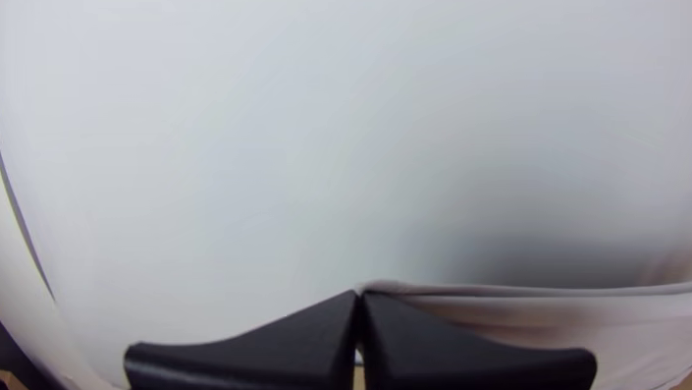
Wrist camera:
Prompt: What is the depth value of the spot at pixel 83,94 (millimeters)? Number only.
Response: 236

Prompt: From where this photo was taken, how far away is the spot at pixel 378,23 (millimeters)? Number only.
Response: 185

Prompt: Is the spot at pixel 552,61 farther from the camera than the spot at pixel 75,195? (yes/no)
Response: no

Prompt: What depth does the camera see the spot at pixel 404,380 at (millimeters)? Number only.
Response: 37

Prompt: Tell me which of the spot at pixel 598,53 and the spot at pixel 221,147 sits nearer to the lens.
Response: spot at pixel 598,53

